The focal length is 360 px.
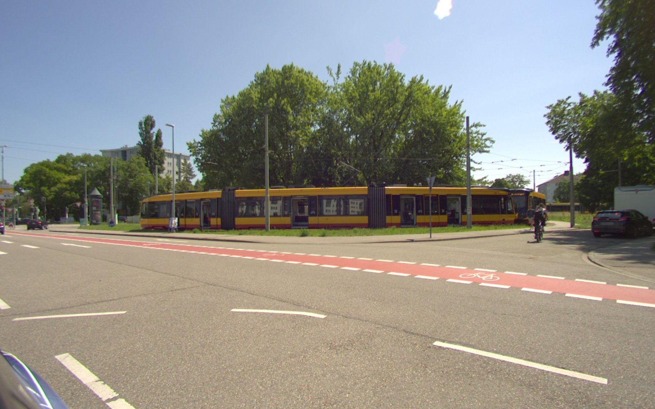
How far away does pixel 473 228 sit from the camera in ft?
83.7

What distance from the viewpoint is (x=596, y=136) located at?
2559 centimetres

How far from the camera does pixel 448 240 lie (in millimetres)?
18875

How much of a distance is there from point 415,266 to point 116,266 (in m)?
8.42

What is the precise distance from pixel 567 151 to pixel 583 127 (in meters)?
1.87

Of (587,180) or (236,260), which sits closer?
(236,260)

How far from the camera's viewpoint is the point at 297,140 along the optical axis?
130 feet

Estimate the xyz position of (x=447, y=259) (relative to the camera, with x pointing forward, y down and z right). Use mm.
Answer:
(11061, 1613, 3658)

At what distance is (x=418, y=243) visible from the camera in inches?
681

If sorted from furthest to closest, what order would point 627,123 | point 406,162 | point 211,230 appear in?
point 406,162 > point 211,230 > point 627,123

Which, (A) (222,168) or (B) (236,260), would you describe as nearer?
(B) (236,260)

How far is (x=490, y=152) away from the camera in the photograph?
4216 cm

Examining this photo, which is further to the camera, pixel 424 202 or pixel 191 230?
pixel 191 230

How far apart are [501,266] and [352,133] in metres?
32.7

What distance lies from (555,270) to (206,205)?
96.7 feet

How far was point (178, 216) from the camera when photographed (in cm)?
3268

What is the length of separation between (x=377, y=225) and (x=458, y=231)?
5.81 meters

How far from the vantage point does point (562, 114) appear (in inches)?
1069

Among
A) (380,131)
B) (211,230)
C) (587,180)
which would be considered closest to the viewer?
(211,230)

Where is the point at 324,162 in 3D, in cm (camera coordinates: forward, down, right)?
(4065, -461, -36)

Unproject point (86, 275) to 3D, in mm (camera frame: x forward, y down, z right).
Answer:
(8843, 1710, -5976)

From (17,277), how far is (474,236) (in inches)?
804

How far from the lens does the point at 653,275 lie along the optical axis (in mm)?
8295
